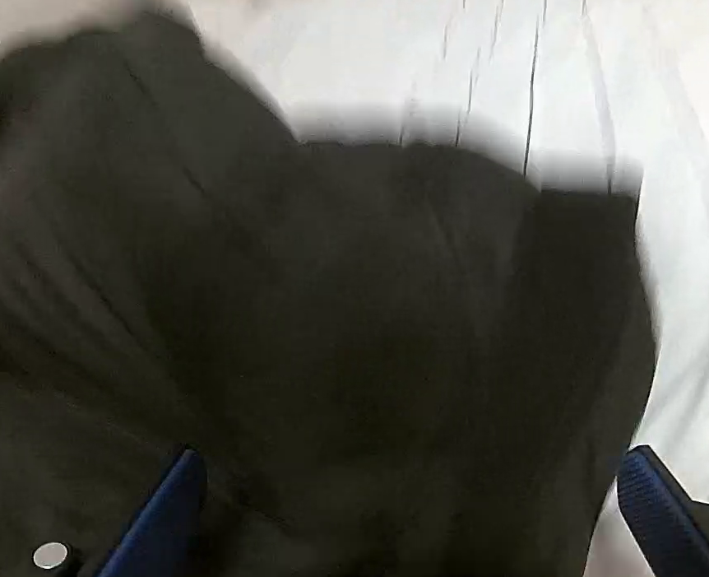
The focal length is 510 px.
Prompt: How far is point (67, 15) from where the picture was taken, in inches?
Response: 43.4 inches

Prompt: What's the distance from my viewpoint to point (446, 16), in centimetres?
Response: 52.6 centimetres

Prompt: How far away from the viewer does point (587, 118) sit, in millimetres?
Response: 294 millimetres

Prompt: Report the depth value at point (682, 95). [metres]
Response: 0.260 metres

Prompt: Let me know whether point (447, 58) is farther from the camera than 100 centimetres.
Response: no

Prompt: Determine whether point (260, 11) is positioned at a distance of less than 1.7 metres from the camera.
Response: yes

